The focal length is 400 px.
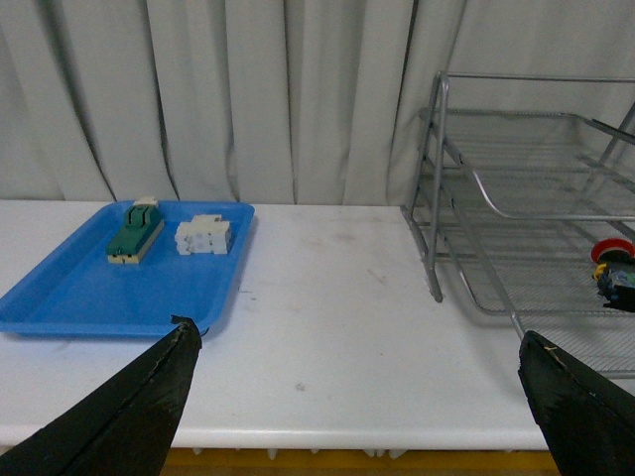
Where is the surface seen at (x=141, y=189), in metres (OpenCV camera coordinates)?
(-0.335, -0.103, 0.752)

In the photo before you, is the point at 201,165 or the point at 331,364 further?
the point at 201,165

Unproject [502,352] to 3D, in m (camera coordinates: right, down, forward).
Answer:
(0.211, 0.124, 0.449)

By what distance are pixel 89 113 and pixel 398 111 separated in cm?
52.9

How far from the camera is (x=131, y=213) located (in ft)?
2.09

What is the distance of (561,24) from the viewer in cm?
59.1

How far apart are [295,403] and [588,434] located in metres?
0.34

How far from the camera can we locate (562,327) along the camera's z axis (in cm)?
48.2

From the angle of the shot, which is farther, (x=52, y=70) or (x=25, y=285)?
(x=52, y=70)

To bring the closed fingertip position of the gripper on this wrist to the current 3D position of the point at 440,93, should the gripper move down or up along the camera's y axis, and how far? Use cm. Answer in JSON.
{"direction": "up", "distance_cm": 22.7}

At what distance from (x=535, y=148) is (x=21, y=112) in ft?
2.92

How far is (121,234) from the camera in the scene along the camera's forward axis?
610 mm

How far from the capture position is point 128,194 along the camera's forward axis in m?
0.76

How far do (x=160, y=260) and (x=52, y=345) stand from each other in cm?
19.1

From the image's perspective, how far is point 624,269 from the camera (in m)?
0.38

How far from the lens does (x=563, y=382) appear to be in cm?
8.3

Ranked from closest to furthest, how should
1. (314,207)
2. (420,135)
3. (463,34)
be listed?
(463,34) → (420,135) → (314,207)

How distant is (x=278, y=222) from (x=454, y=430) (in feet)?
1.50

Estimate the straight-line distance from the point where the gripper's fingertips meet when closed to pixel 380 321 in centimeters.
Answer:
40.5

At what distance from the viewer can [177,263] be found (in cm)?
59.6

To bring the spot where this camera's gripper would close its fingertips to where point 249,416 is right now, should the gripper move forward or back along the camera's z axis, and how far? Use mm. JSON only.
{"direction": "forward", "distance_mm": 273}

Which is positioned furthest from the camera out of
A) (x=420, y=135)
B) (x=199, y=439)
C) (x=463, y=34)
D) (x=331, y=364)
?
(x=420, y=135)

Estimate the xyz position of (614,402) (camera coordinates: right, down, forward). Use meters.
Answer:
(0.055, 0.029, 0.073)

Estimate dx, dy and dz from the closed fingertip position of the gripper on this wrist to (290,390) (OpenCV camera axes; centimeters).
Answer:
(-3.6, 12.7, 30.0)

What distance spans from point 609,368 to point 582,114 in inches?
17.14

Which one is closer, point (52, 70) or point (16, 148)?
point (52, 70)

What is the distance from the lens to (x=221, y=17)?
23.13 inches
